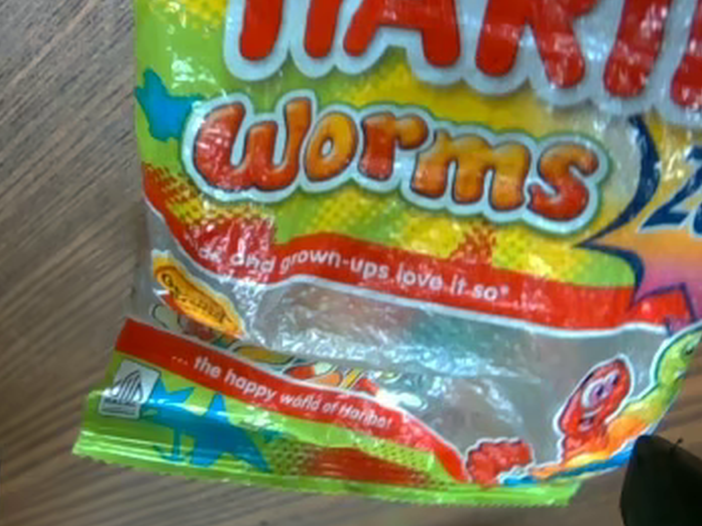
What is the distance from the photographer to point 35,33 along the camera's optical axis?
124mm

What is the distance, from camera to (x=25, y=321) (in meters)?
0.180

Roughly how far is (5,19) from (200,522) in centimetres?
20.1

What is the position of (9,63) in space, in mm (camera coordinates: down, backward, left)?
(-41, -128, 70)

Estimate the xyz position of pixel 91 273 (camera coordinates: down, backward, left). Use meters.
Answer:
(0.003, -0.167, 0.068)

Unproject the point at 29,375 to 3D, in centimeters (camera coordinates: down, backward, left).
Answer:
(3.5, -19.6, 9.9)

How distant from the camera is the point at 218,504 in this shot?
247mm

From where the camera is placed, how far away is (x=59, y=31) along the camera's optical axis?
0.405 ft

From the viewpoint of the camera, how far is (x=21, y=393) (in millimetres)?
202

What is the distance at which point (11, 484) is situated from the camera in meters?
0.240

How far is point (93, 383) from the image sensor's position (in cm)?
19.8

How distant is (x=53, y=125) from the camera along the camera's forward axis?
138mm

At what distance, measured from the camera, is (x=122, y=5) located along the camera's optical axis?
4.73 inches

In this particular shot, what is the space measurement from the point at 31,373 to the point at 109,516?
3.49 inches
